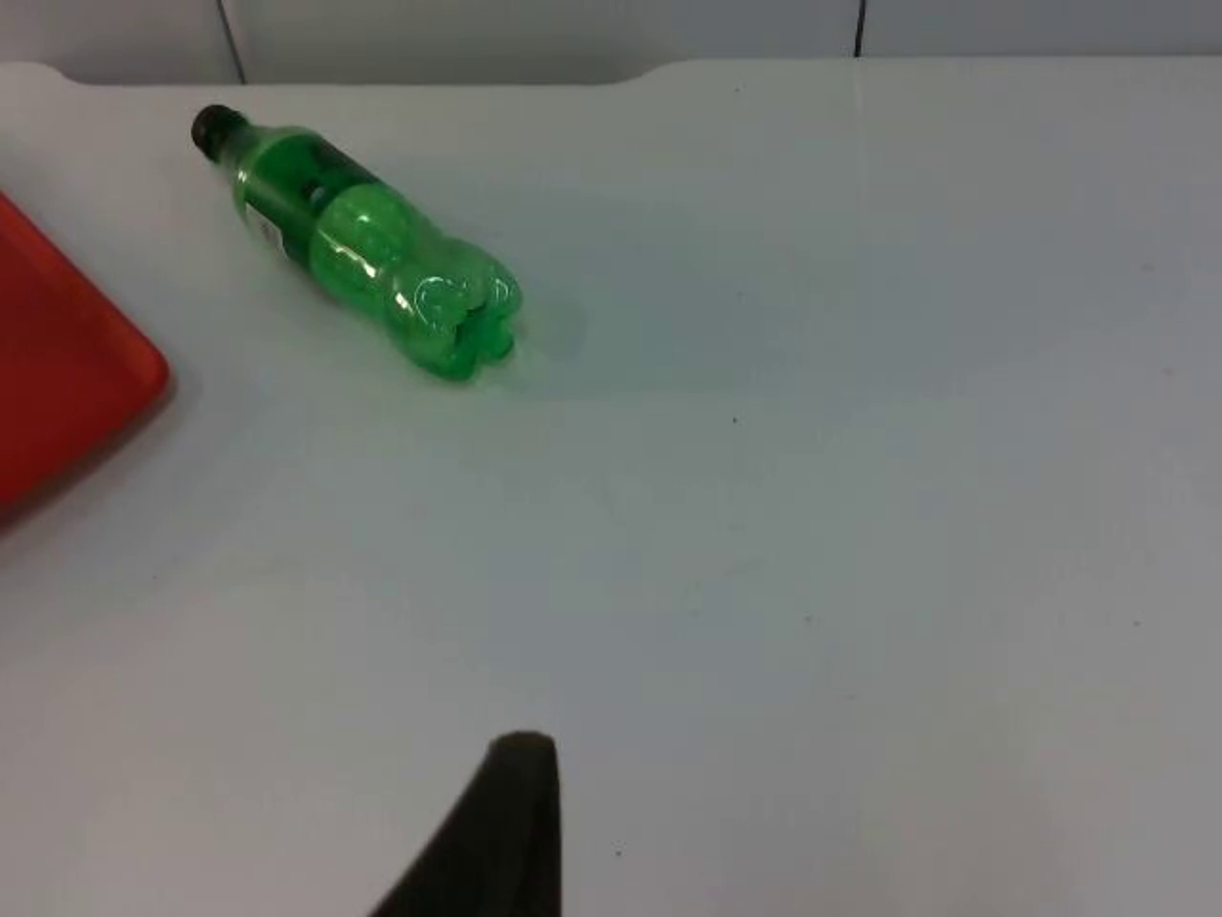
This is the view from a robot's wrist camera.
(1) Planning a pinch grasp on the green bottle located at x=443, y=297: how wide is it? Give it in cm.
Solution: 5.7
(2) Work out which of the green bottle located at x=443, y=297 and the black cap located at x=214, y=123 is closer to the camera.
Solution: green bottle
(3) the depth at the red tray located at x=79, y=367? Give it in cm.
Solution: 57.0
